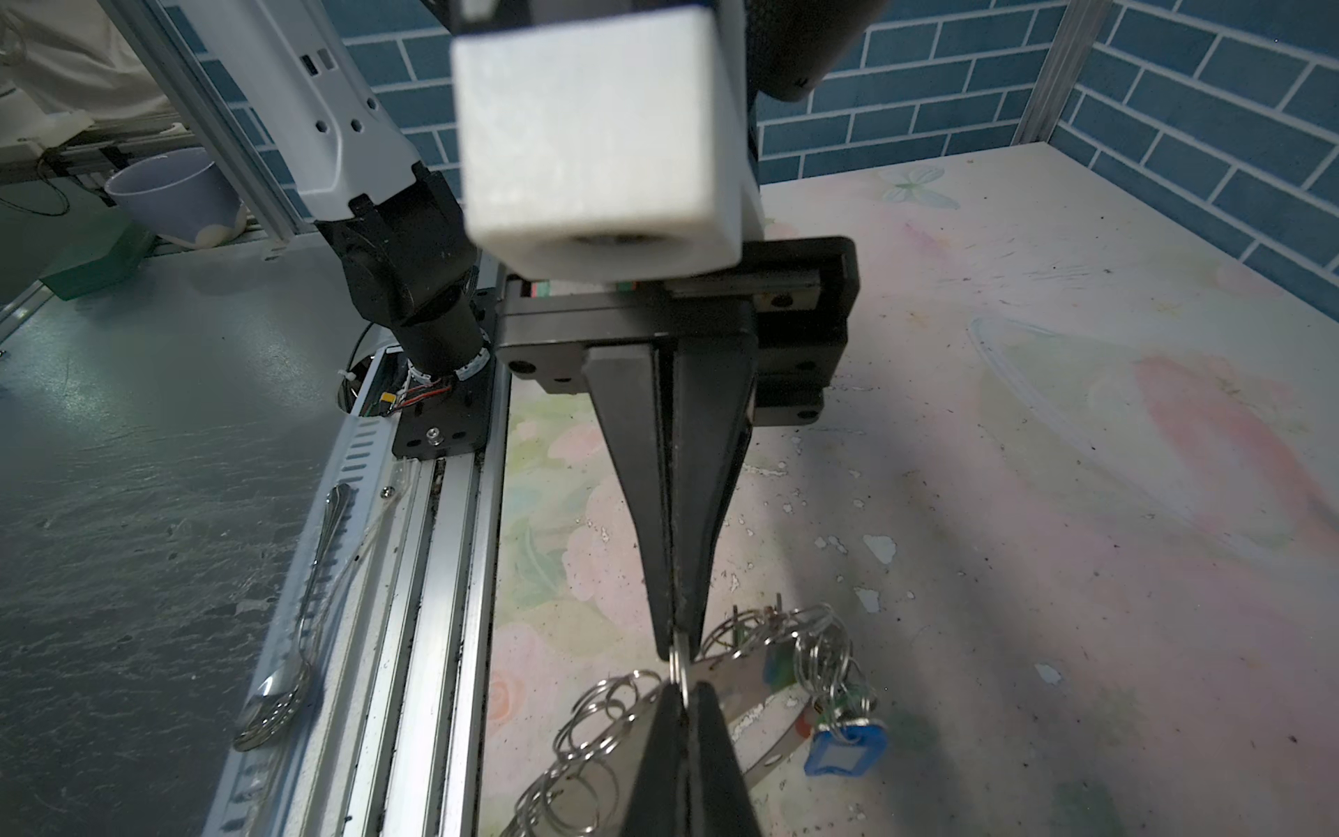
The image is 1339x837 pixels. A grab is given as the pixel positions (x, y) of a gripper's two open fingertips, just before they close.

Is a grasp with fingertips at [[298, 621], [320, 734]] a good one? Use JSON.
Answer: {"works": false, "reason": "slips"}

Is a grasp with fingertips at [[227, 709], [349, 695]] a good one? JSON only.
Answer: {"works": true}

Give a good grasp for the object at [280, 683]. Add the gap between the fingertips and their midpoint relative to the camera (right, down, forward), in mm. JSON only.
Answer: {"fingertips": [[245, 672], [327, 745]], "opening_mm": 76, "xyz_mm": [-222, 140, 262]}

